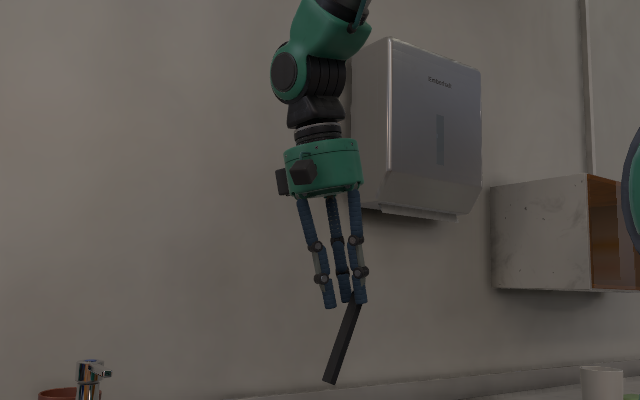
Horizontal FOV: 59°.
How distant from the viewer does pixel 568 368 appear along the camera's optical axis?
159.2 centimetres

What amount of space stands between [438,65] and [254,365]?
2.369 feet

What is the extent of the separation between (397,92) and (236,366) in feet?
1.995

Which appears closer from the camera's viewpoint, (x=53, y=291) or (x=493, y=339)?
(x=53, y=291)

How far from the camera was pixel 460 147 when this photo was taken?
123.6 cm

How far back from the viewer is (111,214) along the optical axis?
3.001 ft

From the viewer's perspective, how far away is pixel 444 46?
4.740ft

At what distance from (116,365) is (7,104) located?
0.429 m

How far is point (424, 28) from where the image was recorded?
140.7 centimetres

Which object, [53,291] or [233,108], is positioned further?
[233,108]

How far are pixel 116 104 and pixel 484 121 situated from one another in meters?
0.960

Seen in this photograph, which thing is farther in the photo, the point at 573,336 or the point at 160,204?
the point at 573,336

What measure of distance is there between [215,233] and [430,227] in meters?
0.554

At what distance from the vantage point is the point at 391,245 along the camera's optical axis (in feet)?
4.150

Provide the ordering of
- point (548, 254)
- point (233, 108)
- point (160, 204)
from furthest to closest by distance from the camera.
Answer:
point (548, 254), point (233, 108), point (160, 204)

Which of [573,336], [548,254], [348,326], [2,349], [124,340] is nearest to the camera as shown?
[348,326]

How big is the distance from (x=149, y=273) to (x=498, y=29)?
1.177 m

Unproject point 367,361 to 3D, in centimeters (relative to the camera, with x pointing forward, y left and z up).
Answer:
(119.0, -9.9, -33.7)

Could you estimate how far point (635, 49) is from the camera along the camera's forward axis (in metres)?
2.074

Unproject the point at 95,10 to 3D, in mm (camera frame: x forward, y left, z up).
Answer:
(935, 368, 311)

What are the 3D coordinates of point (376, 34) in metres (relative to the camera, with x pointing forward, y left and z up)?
(1.308, -0.130, 0.380)

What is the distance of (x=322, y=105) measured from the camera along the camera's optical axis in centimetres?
73.0

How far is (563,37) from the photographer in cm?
178.9
